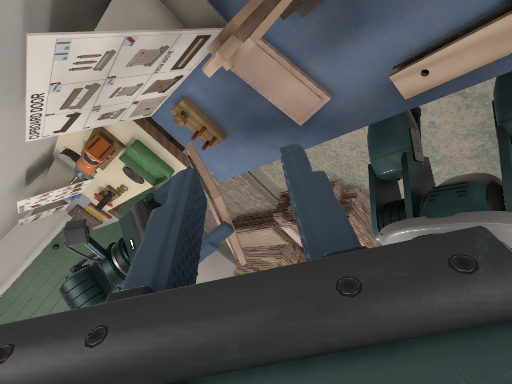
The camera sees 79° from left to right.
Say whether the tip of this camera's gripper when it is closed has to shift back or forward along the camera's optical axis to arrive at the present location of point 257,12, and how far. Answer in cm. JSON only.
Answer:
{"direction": "forward", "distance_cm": 12.1}

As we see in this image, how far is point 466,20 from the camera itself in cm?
38.3

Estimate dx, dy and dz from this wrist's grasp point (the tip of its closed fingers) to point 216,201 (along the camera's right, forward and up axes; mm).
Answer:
(-37, 191, -19)

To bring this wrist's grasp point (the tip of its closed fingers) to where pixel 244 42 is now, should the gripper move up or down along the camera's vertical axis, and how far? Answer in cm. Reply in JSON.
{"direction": "up", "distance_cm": 11.4}

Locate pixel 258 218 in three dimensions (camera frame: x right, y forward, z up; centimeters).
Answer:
(2.1, 268.6, -22.7)

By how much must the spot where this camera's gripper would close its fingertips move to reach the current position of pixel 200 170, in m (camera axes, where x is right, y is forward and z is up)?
(-0.058, 0.213, 0.017)

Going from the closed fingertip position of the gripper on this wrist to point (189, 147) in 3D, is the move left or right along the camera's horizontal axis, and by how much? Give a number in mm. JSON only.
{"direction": "left", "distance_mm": 76}

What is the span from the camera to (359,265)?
0.203ft

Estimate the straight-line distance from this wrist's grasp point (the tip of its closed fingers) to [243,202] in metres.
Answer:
2.62

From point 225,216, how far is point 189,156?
0.299 feet

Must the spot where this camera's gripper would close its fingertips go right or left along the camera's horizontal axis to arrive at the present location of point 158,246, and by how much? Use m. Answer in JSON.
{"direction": "left", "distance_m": 0.025}

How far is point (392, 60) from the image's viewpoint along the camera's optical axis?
1.511 ft

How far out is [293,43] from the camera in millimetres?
511

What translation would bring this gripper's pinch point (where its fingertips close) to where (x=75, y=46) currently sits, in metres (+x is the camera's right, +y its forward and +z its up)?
(-0.231, 0.260, 0.184)

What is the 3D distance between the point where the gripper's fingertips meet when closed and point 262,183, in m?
2.23

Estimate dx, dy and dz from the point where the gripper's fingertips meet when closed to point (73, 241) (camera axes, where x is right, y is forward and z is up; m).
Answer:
(-0.204, 0.209, -0.066)

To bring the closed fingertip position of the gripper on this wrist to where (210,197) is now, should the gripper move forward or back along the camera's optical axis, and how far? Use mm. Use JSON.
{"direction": "forward", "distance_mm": 201}

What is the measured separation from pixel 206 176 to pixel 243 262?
0.18 metres

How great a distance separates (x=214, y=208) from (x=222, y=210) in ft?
0.04

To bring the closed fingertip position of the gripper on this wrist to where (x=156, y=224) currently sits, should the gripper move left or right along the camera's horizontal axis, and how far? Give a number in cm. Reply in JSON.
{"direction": "left", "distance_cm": 2.9}
